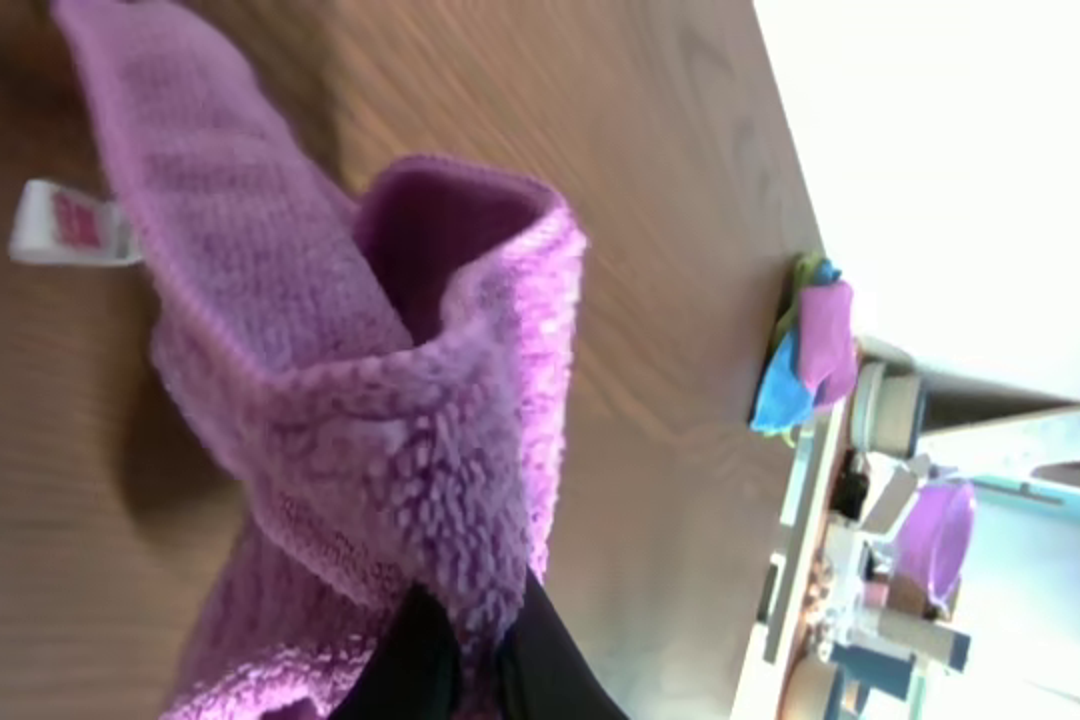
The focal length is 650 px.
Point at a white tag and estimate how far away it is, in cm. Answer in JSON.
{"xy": [69, 223], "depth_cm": 15.6}
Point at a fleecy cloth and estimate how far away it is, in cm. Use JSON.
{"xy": [361, 403], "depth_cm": 7.8}
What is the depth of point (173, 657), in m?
0.20
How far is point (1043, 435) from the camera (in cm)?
136.7
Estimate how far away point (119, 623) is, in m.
0.18
